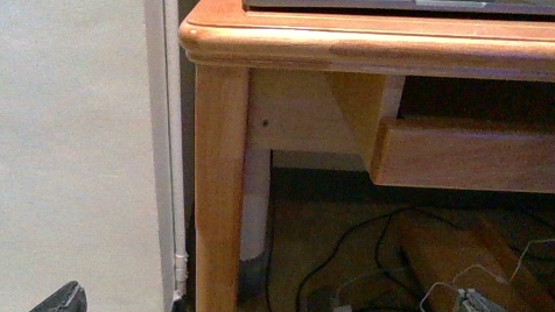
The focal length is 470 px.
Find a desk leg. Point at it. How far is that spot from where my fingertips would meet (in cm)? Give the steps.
Where the fingertips would meet: pixel (268, 303), depth ≈ 10.2 cm
Desk leg: pixel (222, 87), depth ≈ 33.6 cm
Ahead = object depth - fingertip depth = 33.6 - 10.2 = 23.4 cm
Right of the fingertips ≈ -1.3 cm
Down from the fingertips ≈ -10.6 cm
Distance = sqrt(ahead^2 + right^2 + down^2) = sqrt(23.4^2 + (-1.3)^2 + (-10.6)^2) = 25.7 cm
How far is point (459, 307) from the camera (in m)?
0.101
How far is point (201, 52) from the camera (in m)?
0.312
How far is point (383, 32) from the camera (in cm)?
30.7
